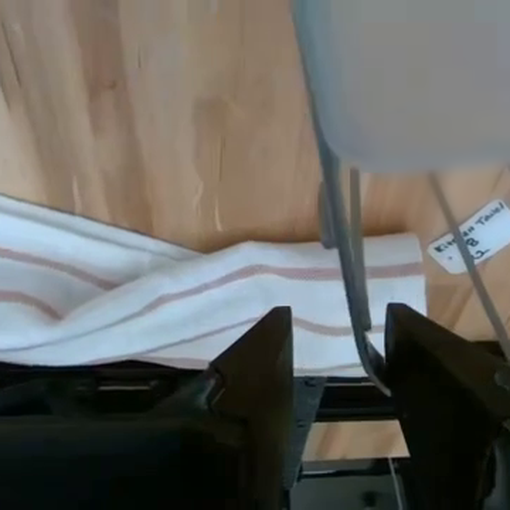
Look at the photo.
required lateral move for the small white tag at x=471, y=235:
Right
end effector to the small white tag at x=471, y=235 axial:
16.9 cm
